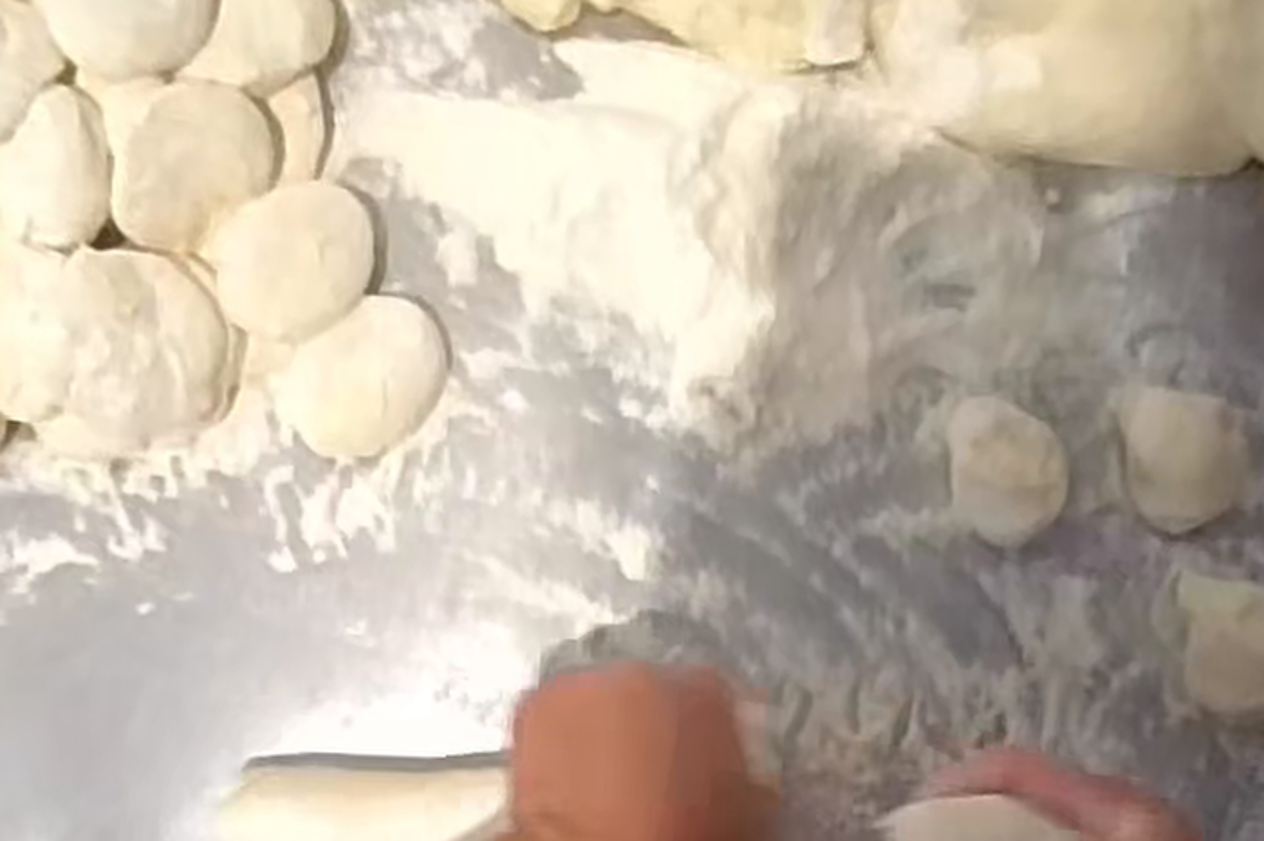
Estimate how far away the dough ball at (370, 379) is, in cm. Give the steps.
Edge pixels: (291, 437), (441, 329)
True size ≈ 7.2 cm
Size in pixels = sqrt((441 - 291)^2 + (437 - 329)^2) = 185 px
Focal length ≈ 1350 px
Depth = focal length * true size / size in pixels = 1350 * 7.2 / 185 = 52.5 cm
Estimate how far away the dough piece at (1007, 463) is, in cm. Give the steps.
Edge pixels: (1006, 398), (1007, 549)
True size ≈ 5.9 cm
Size in pixels = sqrt((1007 - 1006)^2 + (549 - 398)^2) = 151 px
Depth = focal length * true size / size in pixels = 1350 * 5.9 / 151 = 52.7 cm
